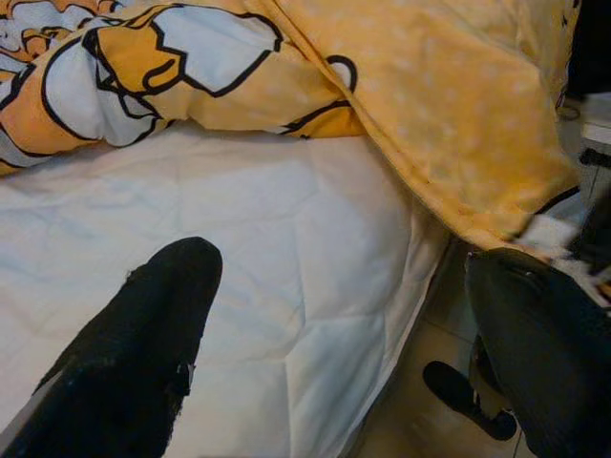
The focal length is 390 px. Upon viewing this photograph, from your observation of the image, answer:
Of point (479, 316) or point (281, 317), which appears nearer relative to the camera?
point (479, 316)

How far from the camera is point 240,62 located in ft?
1.08

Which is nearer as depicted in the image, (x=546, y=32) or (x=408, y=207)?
(x=408, y=207)

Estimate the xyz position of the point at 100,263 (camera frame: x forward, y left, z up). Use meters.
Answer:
(0.313, 0.173, -0.027)

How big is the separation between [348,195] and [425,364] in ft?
2.09

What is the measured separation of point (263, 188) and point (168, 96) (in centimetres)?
11.3

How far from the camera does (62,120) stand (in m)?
0.35

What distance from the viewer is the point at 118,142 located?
37.6cm

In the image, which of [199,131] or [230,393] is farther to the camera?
[199,131]

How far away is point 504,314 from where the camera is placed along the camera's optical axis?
84 mm

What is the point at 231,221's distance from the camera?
0.33 metres

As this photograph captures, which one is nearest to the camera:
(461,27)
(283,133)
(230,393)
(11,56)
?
(230,393)

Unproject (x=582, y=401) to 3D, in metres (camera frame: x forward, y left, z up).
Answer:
(0.062, -0.043, -0.027)

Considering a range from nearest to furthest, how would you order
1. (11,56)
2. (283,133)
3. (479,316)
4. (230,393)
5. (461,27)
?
(479,316), (230,393), (461,27), (283,133), (11,56)

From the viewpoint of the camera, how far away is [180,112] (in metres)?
0.34

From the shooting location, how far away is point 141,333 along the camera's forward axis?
6.3cm

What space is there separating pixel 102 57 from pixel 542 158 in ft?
1.29

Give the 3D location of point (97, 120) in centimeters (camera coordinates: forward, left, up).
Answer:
(35.1, 19.7, 10.1)

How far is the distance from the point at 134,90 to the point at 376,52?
209 millimetres

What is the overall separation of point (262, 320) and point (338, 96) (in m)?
0.20

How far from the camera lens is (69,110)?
1.132 feet

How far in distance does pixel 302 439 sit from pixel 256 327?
0.282 ft

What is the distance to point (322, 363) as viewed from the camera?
29.5 cm
